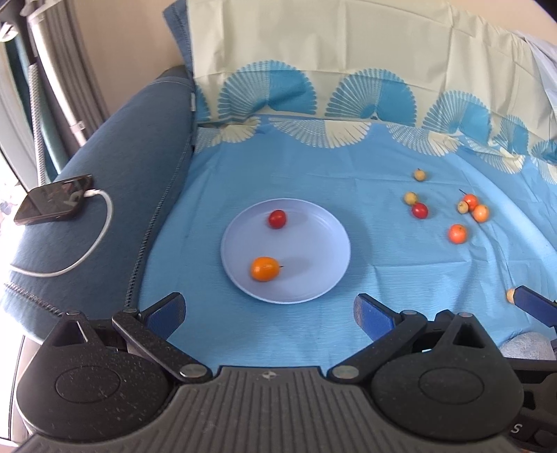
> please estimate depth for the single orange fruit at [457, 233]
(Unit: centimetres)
38.7 centimetres or so.
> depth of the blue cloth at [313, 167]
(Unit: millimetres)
Roughly 540 millimetres.
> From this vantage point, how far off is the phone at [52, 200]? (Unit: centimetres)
About 27.1 centimetres from the camera.
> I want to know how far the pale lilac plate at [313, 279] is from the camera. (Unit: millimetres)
Close to 374 millimetres.
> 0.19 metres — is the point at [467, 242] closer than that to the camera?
Nope
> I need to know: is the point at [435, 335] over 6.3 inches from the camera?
Nope
